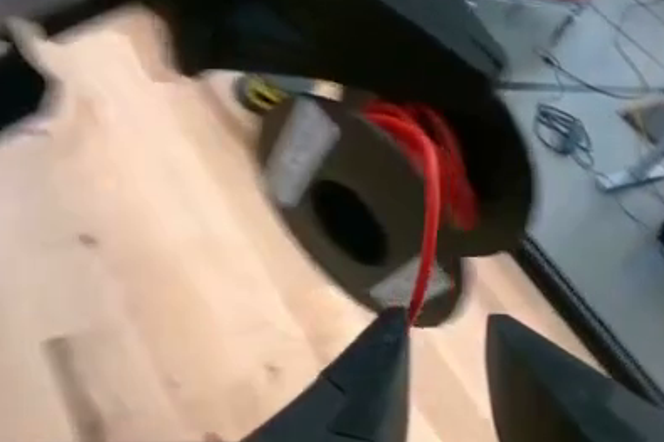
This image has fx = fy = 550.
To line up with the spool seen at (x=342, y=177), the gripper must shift left.
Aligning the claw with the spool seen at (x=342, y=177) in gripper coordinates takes 2.5 centimetres to the left and 2.1 centimetres up.
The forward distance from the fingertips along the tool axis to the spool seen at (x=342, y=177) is 4.2 centimetres.
